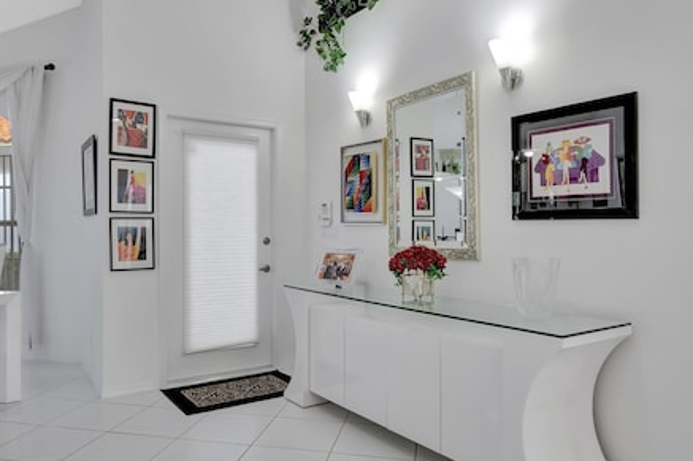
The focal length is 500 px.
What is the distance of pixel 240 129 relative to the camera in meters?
3.97

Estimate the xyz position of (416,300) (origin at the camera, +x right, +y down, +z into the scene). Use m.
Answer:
(0.37, 0.38, 2.70)

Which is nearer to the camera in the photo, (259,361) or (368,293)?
(368,293)

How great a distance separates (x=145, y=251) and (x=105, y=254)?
268 millimetres

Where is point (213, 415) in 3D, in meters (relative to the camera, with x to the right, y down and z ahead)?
(-0.85, 1.18, 3.12)

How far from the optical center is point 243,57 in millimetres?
3913

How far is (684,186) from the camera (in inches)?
78.2

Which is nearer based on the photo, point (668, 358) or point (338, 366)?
point (668, 358)

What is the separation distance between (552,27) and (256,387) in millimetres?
2998

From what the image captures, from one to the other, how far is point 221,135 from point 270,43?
879 mm

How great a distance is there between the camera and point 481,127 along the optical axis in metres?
2.76

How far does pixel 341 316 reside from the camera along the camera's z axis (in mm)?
2999

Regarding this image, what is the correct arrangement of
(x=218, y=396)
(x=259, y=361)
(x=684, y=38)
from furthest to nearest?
(x=259, y=361)
(x=218, y=396)
(x=684, y=38)

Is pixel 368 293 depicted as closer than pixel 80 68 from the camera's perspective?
Yes

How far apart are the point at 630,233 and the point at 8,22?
5.11 meters

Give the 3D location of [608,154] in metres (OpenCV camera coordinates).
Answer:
(1.14, -0.33, 2.22)

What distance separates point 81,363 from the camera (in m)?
4.18

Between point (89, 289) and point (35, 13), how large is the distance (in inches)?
100

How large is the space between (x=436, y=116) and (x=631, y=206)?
124 centimetres

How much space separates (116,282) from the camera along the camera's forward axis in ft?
11.3

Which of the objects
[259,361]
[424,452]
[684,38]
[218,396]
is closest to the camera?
[684,38]

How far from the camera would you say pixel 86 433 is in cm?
281

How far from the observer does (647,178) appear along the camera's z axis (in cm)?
210
